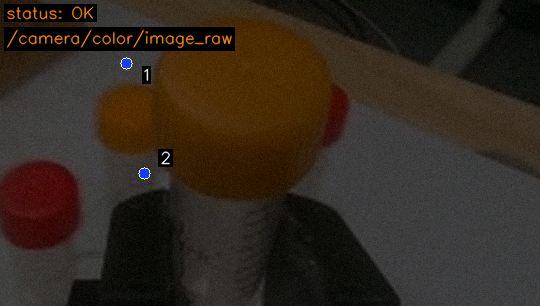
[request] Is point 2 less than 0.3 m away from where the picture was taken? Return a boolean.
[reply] true
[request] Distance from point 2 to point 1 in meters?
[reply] 0.230 m
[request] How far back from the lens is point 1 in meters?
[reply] 0.408 m
